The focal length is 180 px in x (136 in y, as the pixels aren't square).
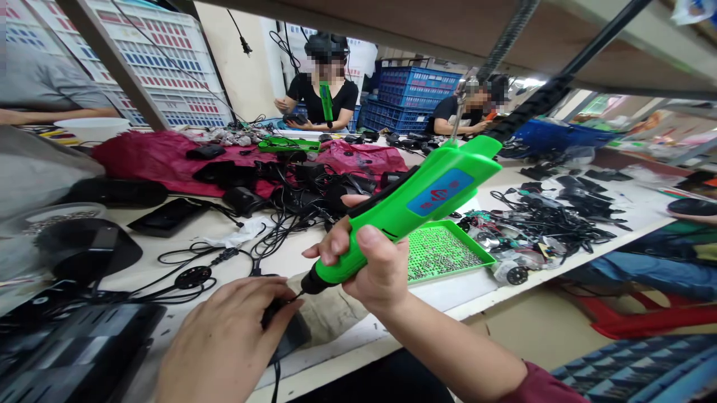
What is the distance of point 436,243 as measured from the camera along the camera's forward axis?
0.405 metres

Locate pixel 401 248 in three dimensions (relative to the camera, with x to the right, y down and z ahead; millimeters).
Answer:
(37, 49, 147)

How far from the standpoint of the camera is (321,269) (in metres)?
0.148

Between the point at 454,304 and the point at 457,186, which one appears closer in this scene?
the point at 457,186

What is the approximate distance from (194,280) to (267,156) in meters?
0.606

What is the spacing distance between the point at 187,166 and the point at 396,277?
736 mm

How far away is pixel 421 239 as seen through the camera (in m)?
0.407

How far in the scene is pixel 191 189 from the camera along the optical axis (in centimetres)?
45.9

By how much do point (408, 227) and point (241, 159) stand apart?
2.437ft

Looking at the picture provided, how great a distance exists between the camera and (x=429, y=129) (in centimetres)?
150.0

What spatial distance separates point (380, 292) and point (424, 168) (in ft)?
0.391

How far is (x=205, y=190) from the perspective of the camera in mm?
467

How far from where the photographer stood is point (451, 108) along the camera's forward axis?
1.294 m

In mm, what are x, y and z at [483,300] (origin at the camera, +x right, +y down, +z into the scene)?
(225, 227, 310)

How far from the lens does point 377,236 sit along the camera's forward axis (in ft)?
0.374

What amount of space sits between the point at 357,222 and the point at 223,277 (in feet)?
1.012

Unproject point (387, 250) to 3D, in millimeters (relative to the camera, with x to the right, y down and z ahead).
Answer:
(19, 39, 108)

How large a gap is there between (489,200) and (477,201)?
5.6 centimetres

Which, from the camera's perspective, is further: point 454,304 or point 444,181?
point 454,304

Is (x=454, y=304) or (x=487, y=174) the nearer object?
(x=487, y=174)

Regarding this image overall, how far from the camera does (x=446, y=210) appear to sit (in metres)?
0.111
